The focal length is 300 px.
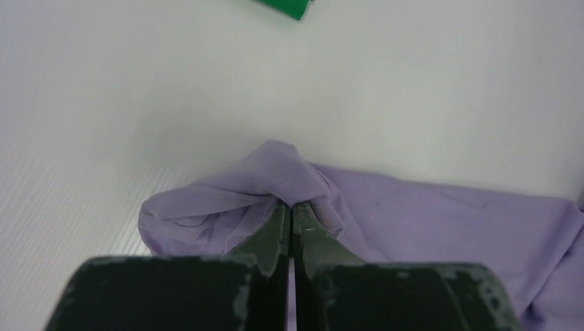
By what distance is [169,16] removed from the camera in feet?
0.871

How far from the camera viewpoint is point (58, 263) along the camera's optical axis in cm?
21.9

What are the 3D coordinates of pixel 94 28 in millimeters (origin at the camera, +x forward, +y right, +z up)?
(248, -170, 116)

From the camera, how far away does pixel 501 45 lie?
0.372 m

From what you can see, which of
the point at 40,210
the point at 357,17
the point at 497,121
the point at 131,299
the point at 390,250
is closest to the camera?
the point at 131,299

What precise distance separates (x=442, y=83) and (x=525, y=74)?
133 millimetres

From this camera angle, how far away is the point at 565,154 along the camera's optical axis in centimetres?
37.4

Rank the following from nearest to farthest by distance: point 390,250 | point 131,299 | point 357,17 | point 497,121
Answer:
1. point 131,299
2. point 390,250
3. point 357,17
4. point 497,121

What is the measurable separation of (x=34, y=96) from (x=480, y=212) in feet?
1.410

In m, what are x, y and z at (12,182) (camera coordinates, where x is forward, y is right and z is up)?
(0.218, -0.210, -0.011)

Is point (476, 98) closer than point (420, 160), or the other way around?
point (420, 160)

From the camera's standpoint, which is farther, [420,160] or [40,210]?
[420,160]

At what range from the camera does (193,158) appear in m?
0.254

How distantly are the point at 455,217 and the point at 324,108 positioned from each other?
7.16 inches

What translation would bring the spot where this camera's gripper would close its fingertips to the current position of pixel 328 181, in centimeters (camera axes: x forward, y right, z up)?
(12.8, 3.2, 0.5)

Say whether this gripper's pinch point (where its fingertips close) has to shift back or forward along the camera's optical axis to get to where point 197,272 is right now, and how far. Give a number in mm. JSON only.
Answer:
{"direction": "back", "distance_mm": 117}

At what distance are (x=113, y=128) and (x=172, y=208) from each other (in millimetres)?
85

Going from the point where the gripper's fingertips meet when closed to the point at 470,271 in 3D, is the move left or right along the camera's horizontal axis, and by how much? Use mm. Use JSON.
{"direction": "right", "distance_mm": 21}

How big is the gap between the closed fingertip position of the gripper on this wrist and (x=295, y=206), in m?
0.023

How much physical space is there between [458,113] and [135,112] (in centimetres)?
33.0

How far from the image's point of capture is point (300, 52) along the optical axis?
29.4 centimetres

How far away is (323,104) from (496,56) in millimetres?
246

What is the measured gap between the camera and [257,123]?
0.896 feet

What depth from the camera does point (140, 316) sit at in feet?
0.098

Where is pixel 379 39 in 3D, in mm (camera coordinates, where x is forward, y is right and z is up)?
(322, 90, 138)

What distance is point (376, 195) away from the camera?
0.291 meters

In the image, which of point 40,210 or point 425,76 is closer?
point 40,210
